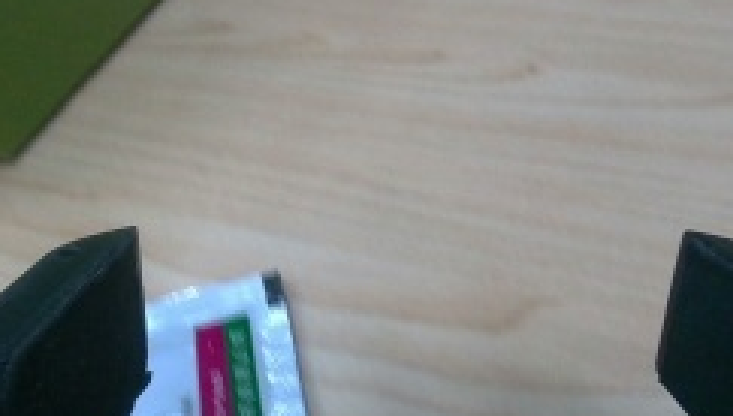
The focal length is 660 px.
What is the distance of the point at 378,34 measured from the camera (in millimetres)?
251

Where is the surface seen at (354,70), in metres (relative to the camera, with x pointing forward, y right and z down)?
(0.237, -0.005, -0.049)

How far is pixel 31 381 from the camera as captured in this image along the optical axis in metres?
0.063

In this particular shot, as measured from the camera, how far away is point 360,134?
21.4 cm

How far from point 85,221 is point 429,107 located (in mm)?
115

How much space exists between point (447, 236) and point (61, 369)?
12.9 cm

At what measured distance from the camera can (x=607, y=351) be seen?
16.0 centimetres

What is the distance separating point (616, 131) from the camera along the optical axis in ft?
0.691

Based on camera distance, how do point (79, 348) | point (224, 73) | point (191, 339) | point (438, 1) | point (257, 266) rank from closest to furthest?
1. point (79, 348)
2. point (191, 339)
3. point (257, 266)
4. point (224, 73)
5. point (438, 1)

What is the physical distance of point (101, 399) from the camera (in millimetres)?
78

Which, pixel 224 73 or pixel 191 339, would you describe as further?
pixel 224 73

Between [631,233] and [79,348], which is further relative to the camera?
[631,233]

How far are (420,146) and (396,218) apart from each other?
0.031 m

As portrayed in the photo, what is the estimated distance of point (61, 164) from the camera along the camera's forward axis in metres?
0.210

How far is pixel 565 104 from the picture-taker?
22.0 centimetres

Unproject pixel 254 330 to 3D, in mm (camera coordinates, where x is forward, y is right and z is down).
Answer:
(160, -28, 30)

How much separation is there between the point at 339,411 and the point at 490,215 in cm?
7.2

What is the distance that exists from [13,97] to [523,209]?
162 millimetres

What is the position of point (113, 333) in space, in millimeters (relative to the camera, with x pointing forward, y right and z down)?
(81, -32, 16)

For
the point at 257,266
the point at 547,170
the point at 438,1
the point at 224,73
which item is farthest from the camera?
the point at 438,1

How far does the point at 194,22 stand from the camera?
262 millimetres

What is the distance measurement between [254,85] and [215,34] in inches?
1.50

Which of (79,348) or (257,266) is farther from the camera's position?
(257,266)
